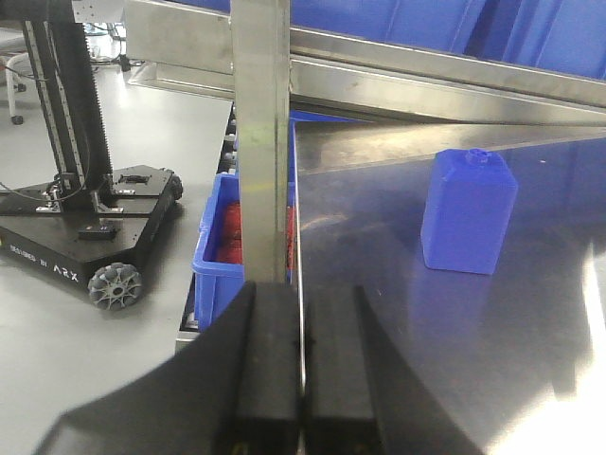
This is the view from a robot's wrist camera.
Measured from the camera, the spot at (462, 63) is 574mm away.
Measured from the camera, the spot at (539, 302) is 302mm away.
Measured from the camera, the spot at (46, 228) is 1265mm away.
Measured from the camera, the spot at (184, 218) is 1547mm away.
Measured from the camera, the spot at (415, 356) is 255mm away.
